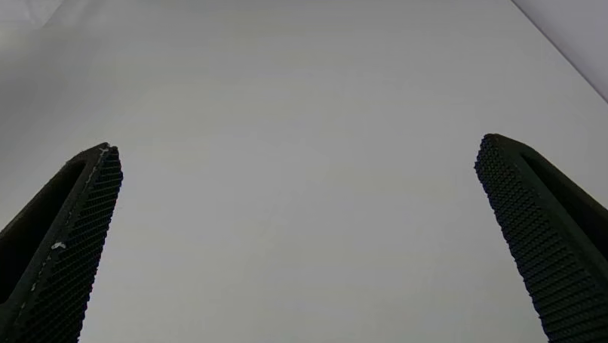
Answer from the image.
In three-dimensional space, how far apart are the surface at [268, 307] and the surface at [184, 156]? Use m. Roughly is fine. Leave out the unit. 0.15
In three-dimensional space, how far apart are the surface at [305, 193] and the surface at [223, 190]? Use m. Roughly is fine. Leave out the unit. 0.06
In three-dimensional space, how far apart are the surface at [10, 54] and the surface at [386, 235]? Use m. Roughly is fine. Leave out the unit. 0.41
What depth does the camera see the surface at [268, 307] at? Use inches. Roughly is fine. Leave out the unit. 11
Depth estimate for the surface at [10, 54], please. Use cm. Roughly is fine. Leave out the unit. 47
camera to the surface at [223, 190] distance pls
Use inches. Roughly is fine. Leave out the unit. 13
